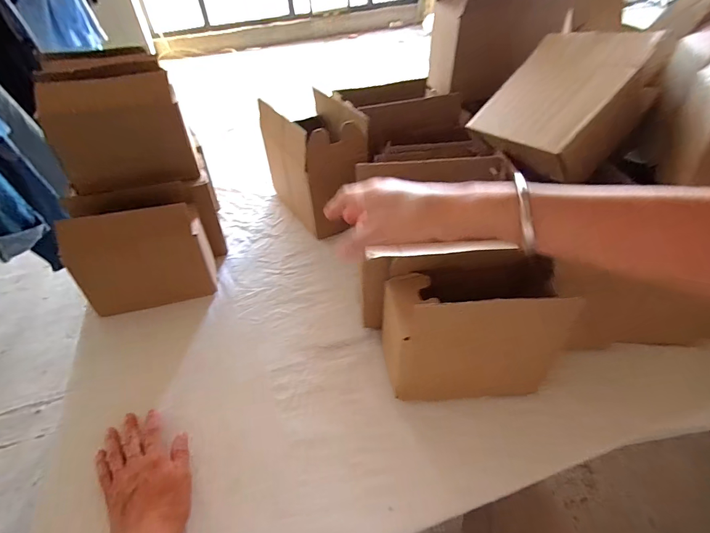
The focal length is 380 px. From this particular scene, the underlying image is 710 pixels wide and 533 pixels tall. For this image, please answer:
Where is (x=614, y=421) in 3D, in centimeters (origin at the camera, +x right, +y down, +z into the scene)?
(32.5, 19.3, 47.4)

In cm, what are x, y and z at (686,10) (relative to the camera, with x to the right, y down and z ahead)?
(53.3, -41.2, 61.0)

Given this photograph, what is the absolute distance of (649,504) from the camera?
3.353ft

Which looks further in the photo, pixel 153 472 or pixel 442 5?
pixel 442 5

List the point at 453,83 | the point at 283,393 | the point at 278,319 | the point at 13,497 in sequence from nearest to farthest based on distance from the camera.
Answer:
1. the point at 283,393
2. the point at 278,319
3. the point at 453,83
4. the point at 13,497

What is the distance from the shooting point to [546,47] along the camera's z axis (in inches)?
23.38

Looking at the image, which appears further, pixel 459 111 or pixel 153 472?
pixel 459 111

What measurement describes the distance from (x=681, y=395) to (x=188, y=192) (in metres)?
0.779

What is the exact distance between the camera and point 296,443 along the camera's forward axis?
48.9 centimetres

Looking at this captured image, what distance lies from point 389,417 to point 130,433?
0.332 metres

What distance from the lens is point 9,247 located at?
1273 millimetres

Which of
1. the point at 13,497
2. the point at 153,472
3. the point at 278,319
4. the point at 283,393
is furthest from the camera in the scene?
the point at 13,497

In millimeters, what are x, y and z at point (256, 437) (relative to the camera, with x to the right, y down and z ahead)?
(-129, 224, 497)

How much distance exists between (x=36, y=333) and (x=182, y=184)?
126.4 centimetres

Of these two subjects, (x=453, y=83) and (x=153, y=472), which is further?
(x=453, y=83)

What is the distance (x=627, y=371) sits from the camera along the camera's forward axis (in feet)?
1.698

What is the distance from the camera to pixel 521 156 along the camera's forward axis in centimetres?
55.0

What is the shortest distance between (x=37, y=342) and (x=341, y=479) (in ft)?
5.001

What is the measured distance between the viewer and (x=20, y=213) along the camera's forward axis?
1.269 metres

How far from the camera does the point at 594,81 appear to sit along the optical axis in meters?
0.493

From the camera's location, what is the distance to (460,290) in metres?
0.520

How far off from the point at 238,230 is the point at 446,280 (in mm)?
495

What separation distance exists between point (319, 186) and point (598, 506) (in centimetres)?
113.3
